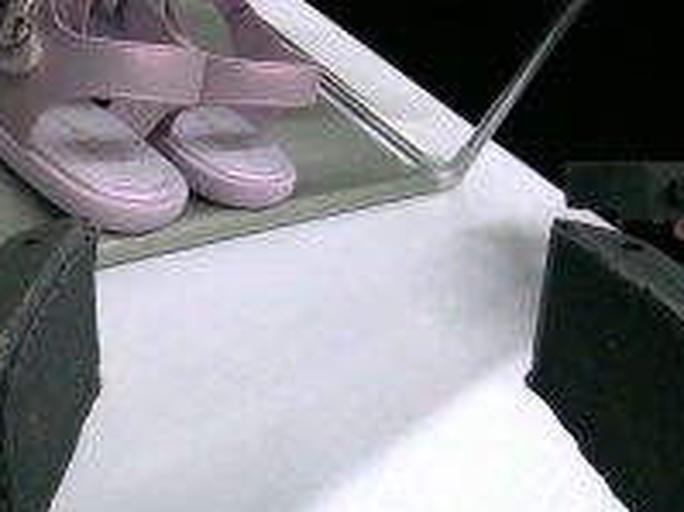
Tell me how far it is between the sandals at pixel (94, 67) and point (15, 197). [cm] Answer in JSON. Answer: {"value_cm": 5.6}
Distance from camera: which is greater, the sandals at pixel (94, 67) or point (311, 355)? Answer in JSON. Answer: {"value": "point (311, 355)"}
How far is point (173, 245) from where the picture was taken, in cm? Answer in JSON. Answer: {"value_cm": 26.4}
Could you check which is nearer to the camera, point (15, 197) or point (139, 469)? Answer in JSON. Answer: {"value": "point (139, 469)"}
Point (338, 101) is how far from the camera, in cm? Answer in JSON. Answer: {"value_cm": 46.8}
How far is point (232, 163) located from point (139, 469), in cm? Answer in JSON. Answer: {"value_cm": 13.4}
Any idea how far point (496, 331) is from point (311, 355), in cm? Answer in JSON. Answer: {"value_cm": 11.2}
